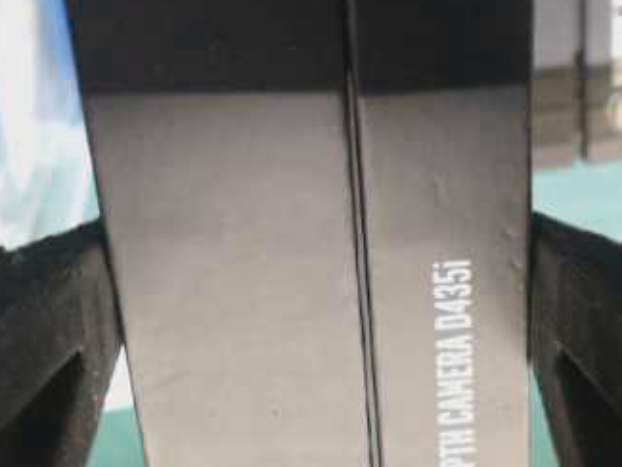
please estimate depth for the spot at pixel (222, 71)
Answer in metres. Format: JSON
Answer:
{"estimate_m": 0.142}
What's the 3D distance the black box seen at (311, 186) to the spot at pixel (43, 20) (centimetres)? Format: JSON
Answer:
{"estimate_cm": 21.4}
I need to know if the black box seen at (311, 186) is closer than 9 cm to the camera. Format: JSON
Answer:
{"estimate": false}
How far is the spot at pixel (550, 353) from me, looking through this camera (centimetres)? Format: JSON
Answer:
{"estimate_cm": 15.5}
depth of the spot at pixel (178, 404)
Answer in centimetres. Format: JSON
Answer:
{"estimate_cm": 16.6}
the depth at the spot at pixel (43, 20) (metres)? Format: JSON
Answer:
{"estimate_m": 0.343}
